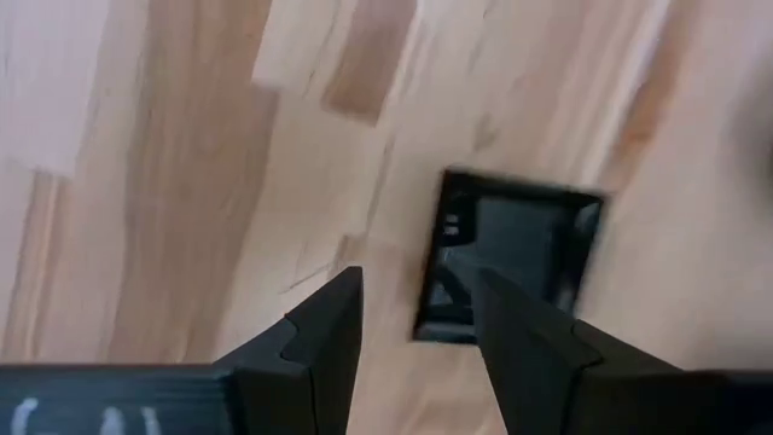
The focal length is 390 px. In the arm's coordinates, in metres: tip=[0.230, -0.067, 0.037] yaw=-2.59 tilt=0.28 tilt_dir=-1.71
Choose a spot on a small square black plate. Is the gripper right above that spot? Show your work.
Small square black plate: pixel (513, 247)
Going straight down, the gripper lands at: (398, 258)
Offset right in the image ≈ 0.044 m
Offset up in the image ≈ 0.003 m
Image right, in the arm's axes = (cos(yaw), sin(yaw)) = (cos(-2.59), sin(-2.59)) = (-0.852, -0.524)
Image up, in the arm's axes = (-sin(yaw), cos(yaw)) = (0.524, -0.852)
Move = offset right × image right + offset up × image up = 0.044 × (-0.852, -0.524) + 0.003 × (0.524, -0.852) = (-0.036, -0.026) m
Goal = tip + move = (0.230, -0.067) + (-0.036, -0.026) = (0.194, -0.093) m
Length of the move = √((-0.036)² + (-0.026)²) = 0.044 m
Lined up (within 0.02 m)? 0.044 ≥ 0.02, so no
